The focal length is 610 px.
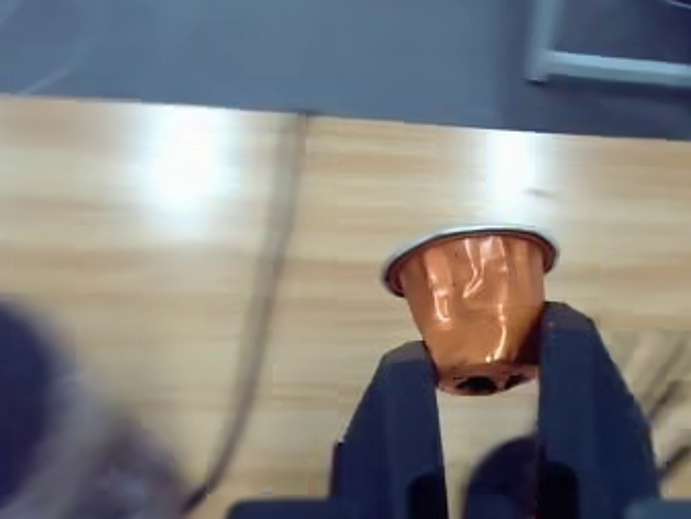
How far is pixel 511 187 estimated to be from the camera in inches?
20.44

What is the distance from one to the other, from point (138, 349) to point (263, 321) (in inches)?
3.28

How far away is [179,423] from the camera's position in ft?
1.367

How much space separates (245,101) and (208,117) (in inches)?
47.66

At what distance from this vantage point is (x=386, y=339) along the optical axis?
44.1 centimetres

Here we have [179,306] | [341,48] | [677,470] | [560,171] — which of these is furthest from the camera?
[341,48]

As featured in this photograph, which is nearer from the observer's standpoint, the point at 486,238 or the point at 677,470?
the point at 486,238

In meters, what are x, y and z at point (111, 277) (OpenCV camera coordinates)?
(-0.164, 0.016, 0.492)

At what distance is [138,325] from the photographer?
18.31 inches

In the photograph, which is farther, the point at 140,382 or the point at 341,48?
the point at 341,48

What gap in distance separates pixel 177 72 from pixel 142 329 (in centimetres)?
150.0

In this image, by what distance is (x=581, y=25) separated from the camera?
6.239 feet

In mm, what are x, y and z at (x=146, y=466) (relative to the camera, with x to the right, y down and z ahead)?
(-100, 106, 327)

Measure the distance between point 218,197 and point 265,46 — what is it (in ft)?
4.802

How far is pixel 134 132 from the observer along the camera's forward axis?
583mm

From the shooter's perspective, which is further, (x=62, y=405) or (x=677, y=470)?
(x=677, y=470)

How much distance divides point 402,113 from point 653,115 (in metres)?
0.700

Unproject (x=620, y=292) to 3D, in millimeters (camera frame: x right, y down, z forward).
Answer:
(212, 22, 448)

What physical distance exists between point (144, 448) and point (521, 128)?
4.949 feet

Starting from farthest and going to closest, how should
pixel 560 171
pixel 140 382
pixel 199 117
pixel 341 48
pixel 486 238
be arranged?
pixel 341 48 → pixel 199 117 → pixel 560 171 → pixel 140 382 → pixel 486 238

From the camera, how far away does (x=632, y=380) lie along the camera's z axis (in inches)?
15.80

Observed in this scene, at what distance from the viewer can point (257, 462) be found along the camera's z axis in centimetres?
39.5

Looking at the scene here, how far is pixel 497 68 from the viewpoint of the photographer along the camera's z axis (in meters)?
1.802
